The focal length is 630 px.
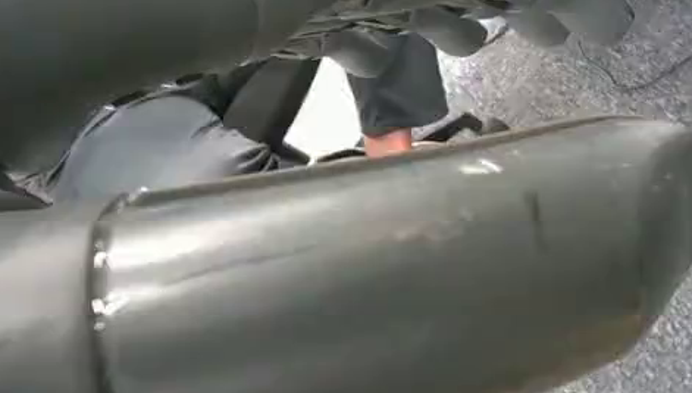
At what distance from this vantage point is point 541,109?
1.002m

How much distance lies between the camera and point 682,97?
2.517ft

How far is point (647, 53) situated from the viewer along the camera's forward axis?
2.839 ft

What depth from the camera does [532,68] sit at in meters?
1.085

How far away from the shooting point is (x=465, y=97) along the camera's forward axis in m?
1.214

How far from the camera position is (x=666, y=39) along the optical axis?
0.847m

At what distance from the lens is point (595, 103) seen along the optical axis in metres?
0.900
